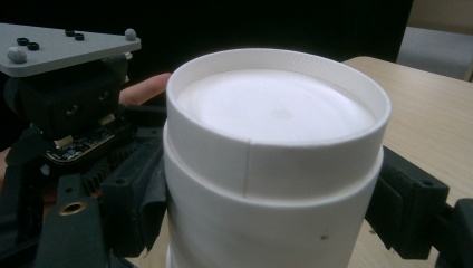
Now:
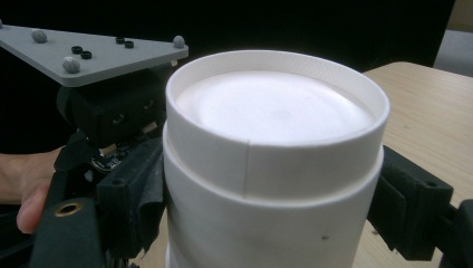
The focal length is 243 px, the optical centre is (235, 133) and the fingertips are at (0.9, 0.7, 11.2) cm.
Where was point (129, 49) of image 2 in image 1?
[80, 41]
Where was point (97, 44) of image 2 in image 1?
[44, 35]
